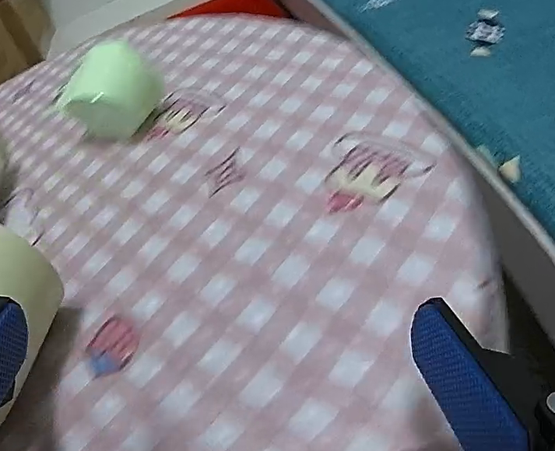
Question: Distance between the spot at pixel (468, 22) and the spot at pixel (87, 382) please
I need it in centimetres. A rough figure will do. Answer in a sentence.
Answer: The distance separating the spot at pixel (468, 22) and the spot at pixel (87, 382) is roughly 86 centimetres.

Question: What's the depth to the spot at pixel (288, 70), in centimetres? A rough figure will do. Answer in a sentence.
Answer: The spot at pixel (288, 70) is at a depth of 32 centimetres.

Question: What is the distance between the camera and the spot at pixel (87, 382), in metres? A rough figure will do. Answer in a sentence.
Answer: The range from the camera to the spot at pixel (87, 382) is 0.20 metres.

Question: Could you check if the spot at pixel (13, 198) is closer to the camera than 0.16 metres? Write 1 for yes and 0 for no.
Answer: 0

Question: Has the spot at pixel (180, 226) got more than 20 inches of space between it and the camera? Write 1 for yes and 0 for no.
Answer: 0

